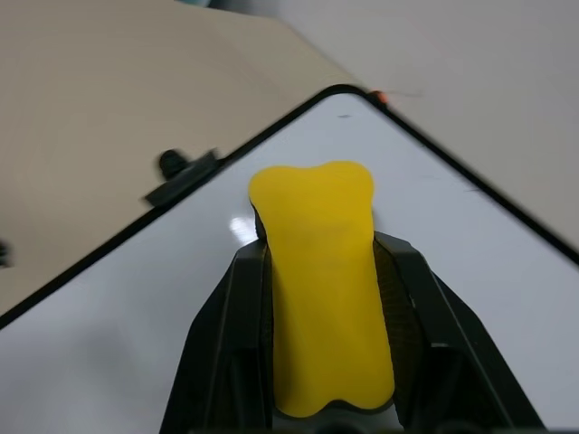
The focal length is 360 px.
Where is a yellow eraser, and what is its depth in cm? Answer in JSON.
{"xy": [314, 210], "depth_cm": 10.3}
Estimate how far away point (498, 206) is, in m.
0.11
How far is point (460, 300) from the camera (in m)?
0.07
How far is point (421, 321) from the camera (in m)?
0.06
